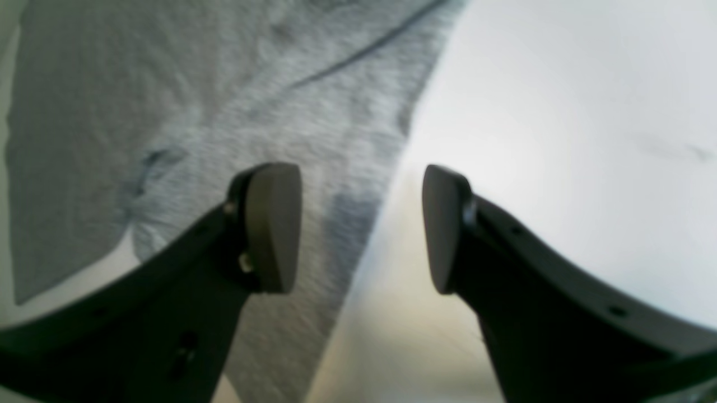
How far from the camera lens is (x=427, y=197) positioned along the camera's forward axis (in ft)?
0.348

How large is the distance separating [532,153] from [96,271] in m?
0.359

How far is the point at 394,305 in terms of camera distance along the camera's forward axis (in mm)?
140

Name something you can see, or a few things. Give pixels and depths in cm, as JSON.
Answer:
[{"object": "T-shirt", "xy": [225, 102], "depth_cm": 20.0}]

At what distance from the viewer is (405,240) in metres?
0.139

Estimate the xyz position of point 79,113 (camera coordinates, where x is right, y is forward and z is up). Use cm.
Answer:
(-29.7, 32.2, 9.4)

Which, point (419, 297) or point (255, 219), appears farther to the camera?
point (419, 297)

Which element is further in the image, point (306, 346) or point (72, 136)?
point (72, 136)

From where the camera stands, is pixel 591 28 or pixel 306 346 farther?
pixel 306 346

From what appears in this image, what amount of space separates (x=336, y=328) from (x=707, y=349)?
0.134 metres

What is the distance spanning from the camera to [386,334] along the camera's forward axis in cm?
14.1

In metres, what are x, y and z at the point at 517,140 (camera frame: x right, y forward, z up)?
(0.062, 0.120, 0.024)

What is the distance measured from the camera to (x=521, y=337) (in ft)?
0.216

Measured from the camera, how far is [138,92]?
10.34 inches

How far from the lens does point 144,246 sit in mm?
233

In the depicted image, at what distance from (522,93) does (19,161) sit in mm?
597

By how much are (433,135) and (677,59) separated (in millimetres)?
83

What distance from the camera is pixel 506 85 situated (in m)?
0.122
